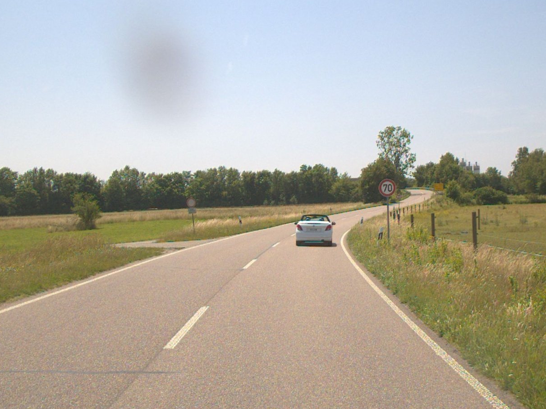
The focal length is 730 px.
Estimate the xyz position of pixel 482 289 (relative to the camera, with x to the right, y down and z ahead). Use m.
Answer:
(3.61, 1.41, 12.44)

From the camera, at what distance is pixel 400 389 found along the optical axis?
21.3ft

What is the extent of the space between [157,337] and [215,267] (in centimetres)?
1149

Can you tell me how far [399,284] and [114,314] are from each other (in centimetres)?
581

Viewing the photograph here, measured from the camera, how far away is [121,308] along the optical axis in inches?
471

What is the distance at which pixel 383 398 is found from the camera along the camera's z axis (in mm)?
6183

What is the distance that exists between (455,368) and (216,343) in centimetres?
286

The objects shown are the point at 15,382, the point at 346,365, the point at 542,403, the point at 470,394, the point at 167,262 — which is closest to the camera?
the point at 542,403

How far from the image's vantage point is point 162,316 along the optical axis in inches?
436

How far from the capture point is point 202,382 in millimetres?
6730

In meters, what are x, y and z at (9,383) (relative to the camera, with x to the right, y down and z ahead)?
(-2.43, 1.57, 6.74)

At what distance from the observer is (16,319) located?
1090 centimetres

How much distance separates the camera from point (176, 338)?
29.8 ft

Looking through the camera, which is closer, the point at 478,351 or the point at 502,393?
the point at 502,393

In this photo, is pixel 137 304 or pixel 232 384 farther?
pixel 137 304

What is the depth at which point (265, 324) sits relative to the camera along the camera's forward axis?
10.3m

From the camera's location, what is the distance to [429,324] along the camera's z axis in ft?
34.0

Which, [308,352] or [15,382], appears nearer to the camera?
[15,382]

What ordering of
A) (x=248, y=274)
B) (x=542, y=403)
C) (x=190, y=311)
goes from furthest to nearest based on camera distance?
(x=248, y=274) > (x=190, y=311) > (x=542, y=403)

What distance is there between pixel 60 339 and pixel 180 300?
3.95 metres

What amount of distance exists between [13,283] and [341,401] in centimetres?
1005

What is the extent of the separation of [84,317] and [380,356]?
5.04m

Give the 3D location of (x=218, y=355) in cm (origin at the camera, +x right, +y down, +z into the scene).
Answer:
(-60, 160, 809)
